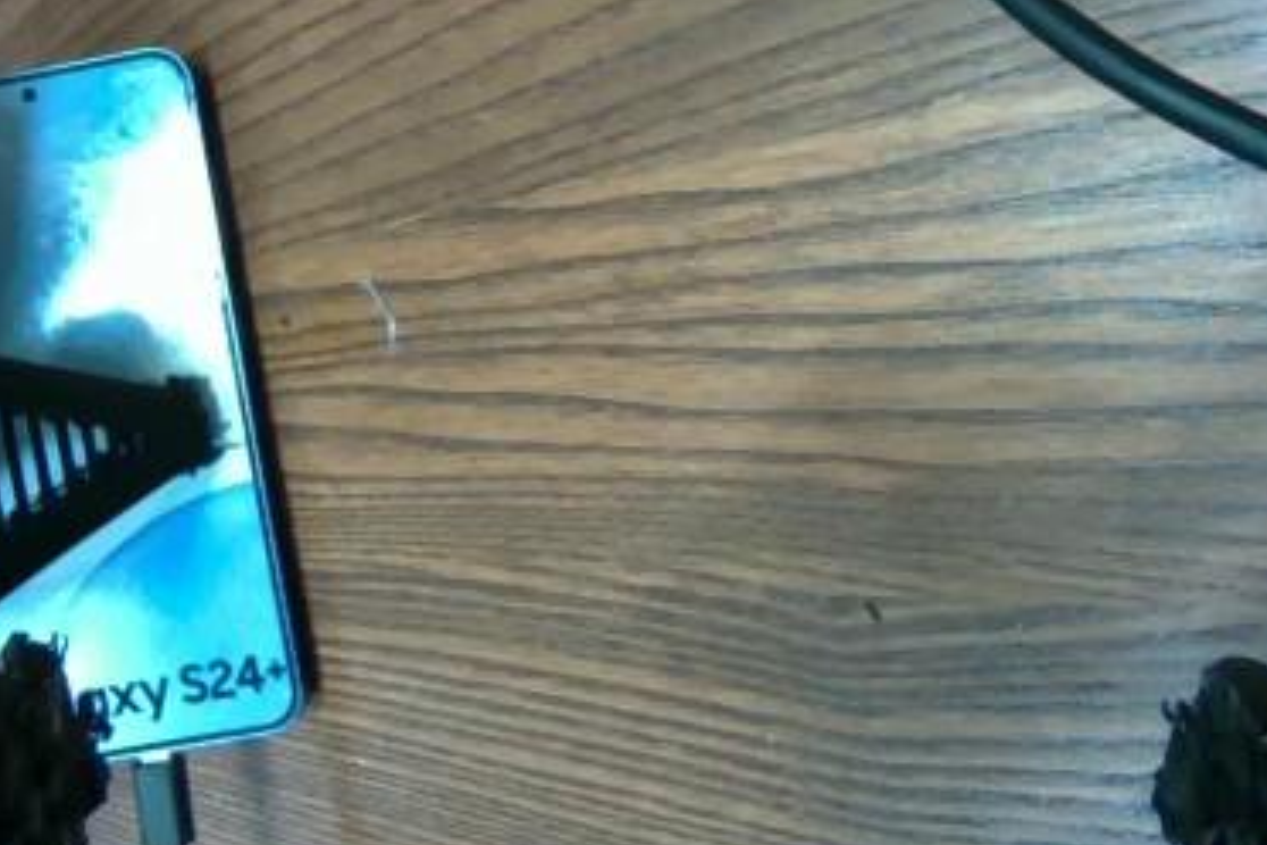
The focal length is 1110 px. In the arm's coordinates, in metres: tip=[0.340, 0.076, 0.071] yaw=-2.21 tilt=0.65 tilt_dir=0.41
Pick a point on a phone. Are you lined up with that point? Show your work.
Phone: at (49, 168)
Going straight down, the gripper lands at: (963, 487)
Error right in the picture: about -0.209 m
Error up in the picture: about 0.045 m
Picture right, in the arm's axes = (cos(yaw), sin(yaw)) = (cos(-2.21), sin(-2.21)) = (-0.597, -0.803)
Picture up, in the arm's axes = (-sin(yaw), cos(yaw)) = (0.803, -0.597)
Move = error right * picture right + error up * picture up = -0.209 * (-0.597, -0.803) + 0.045 * (0.803, -0.597) = (0.161, 0.141) m
Goal = tip + move = (0.340, 0.076) + (0.161, 0.141) = (0.501, 0.217) m
Distance to move = sqrt(0.161^2 + 0.141^2) = 0.214 m
Lined up (within 0.02 m)? 0.214 >= 0.02, so no
